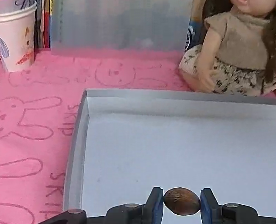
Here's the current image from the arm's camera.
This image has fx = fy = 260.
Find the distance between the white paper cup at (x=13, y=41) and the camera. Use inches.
13.4 in
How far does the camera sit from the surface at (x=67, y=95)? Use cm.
33.2 cm
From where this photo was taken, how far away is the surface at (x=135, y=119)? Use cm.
29.3 cm
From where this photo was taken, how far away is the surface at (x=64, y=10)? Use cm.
39.3 cm
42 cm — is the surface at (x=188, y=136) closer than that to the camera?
yep
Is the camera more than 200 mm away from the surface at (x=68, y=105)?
yep
